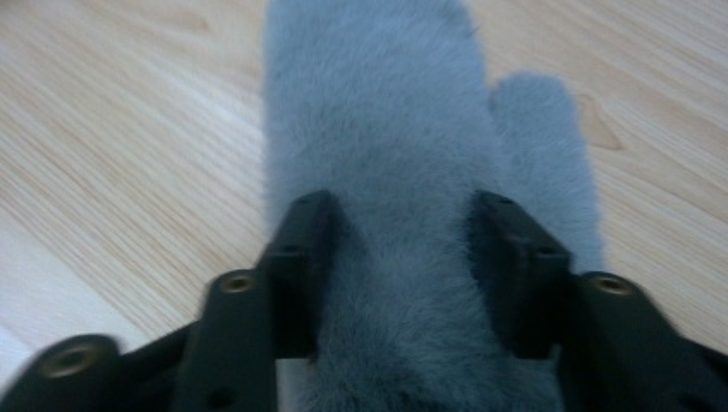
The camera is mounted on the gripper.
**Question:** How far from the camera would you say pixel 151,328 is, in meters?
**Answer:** 0.108 meters

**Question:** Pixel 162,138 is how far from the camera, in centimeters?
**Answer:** 13.3 centimeters

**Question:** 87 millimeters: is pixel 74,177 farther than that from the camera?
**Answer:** Yes

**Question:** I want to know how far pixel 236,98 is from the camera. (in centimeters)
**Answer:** 14.4 centimeters

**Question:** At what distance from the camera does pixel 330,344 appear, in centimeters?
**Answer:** 8.7 centimeters

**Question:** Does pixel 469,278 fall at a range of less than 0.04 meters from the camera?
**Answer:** No

